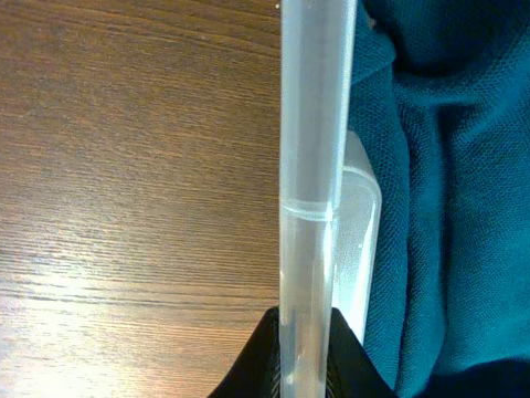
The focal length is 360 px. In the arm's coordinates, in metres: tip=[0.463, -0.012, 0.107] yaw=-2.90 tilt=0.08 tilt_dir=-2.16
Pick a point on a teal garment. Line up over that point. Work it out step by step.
Teal garment: pixel (506, 98)
Going straight down, the gripper lands at: (303, 326)
Offset right in the picture ≈ 0.105 m
Offset up in the picture ≈ 0.047 m
Picture right, in the arm's axes = (cos(yaw), sin(yaw)) = (cos(-2.90), sin(-2.90)) = (-0.971, -0.239)
Picture up, in the arm's axes = (-sin(yaw), cos(yaw)) = (0.239, -0.971)
Move = offset right · picture right + offset up · picture up = 0.105 · (-0.971, -0.239) + 0.047 · (0.239, -0.971) = (-0.091, -0.071) m
New position = tip + move = (0.463, -0.012) + (-0.091, -0.071) = (0.372, -0.083) m
Distance to move = √((-0.091)² + (-0.071)²) = 0.115 m
Lined up already (within 0.02 m)? 0.115 ≥ 0.02, so no
